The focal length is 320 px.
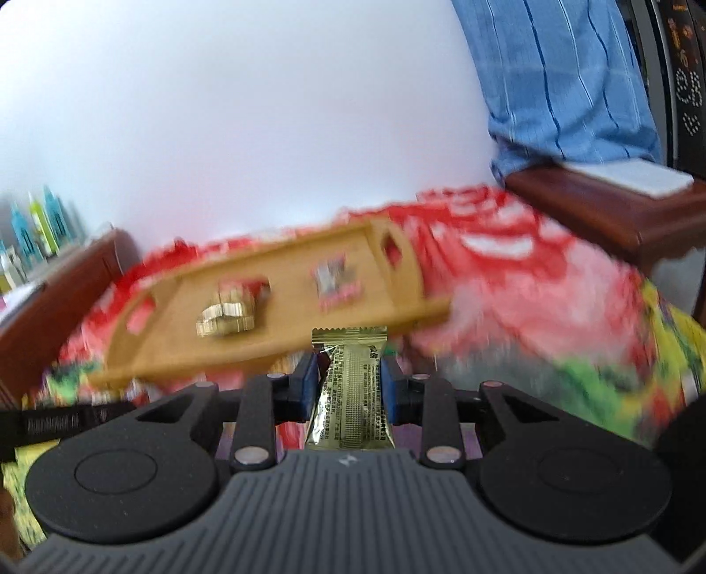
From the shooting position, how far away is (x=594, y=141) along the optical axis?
518 mm

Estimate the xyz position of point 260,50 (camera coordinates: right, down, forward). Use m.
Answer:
(-0.188, -0.491, 0.560)

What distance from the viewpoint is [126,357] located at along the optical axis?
30.9cm

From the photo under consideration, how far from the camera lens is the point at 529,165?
23.35 inches

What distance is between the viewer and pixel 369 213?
23.99 inches

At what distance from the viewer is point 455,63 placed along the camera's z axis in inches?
22.79

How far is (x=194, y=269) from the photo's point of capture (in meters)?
0.483

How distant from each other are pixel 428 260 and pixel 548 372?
0.654 feet

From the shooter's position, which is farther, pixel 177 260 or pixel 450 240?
pixel 177 260

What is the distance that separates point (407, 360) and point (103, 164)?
87.5 centimetres

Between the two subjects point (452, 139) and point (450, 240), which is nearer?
point (450, 240)

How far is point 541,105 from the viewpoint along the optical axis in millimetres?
542

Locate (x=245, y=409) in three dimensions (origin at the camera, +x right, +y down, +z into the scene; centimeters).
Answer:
(-2.6, 3.2, 7.4)

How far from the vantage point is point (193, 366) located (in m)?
0.263

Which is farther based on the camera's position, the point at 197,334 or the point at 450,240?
the point at 450,240

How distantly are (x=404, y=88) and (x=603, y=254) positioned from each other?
0.513 meters

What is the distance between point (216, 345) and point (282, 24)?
650 millimetres
